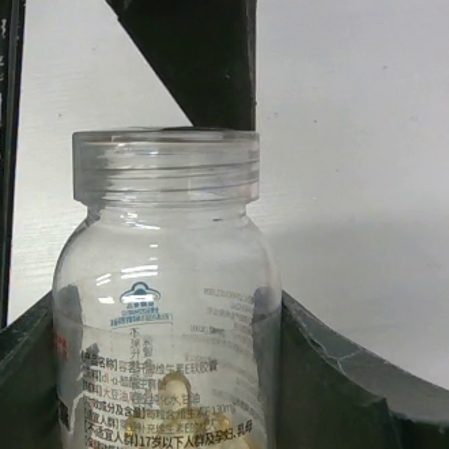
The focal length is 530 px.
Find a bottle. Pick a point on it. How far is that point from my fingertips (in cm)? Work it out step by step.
Where the fingertips would meet: at (170, 296), depth ≈ 14.9 cm
Bottle: at (166, 282), depth ≈ 9.9 cm
Forward = object depth − fingertip depth = 9.9 − 14.9 = -5.0 cm
Right of the fingertips ≈ 0.0 cm
Down from the fingertips ≈ -0.8 cm
Distance = √(forward² + right² + down²) = √((-5.0)² + 0.0² + (-0.8)²) = 5.1 cm
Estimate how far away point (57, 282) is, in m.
0.114
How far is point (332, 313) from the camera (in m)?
0.323
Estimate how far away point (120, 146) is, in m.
0.100
